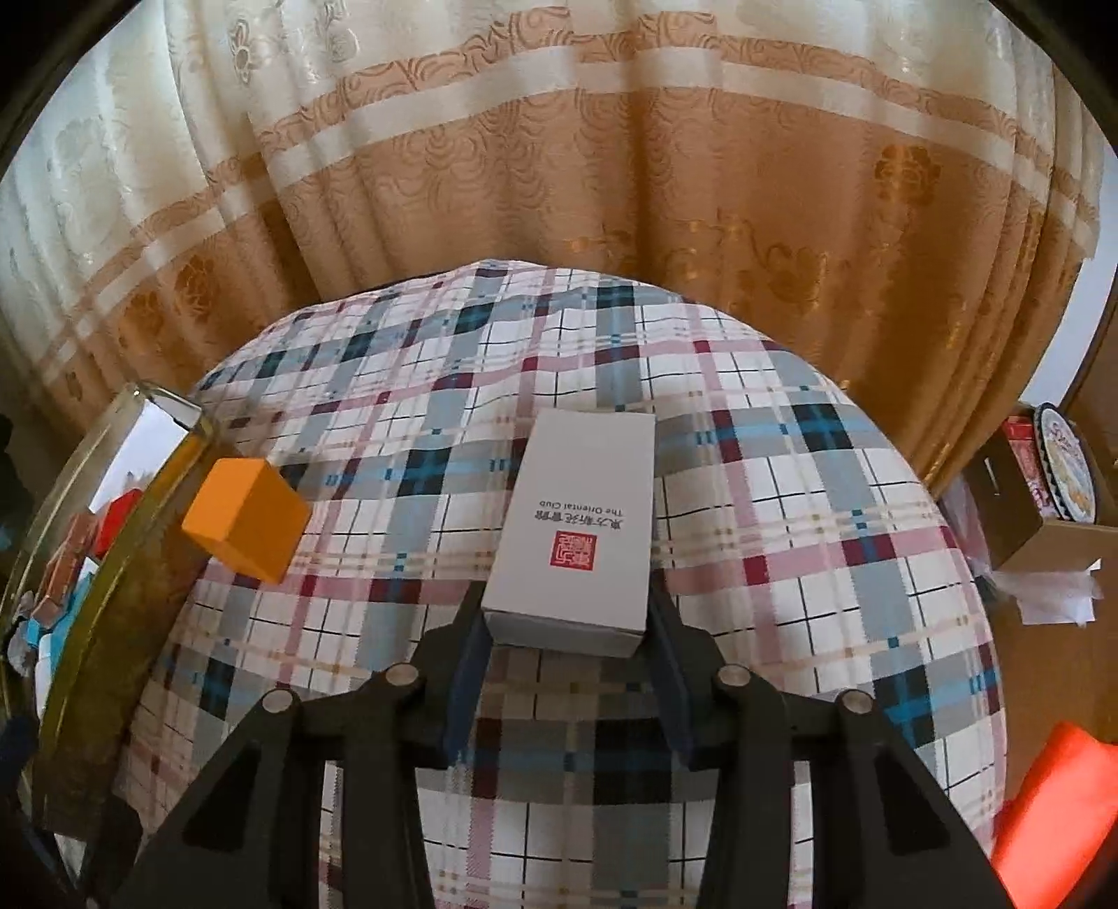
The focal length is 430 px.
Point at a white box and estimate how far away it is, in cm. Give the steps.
Pixel: (577, 532)
Endpoints: (503, 526), (651, 536)
Size in pixels = √((651 − 503)² + (536 − 526)²) = 148 px
True size ≈ 3.9 cm
Distance from the camera = focal length × true size / size in pixels = 430 × 3.9 / 148 = 11.3 cm
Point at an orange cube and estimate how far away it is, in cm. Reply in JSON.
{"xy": [245, 521], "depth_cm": 13.0}
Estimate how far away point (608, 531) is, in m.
0.113
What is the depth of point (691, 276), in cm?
32.1
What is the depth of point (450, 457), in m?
0.174
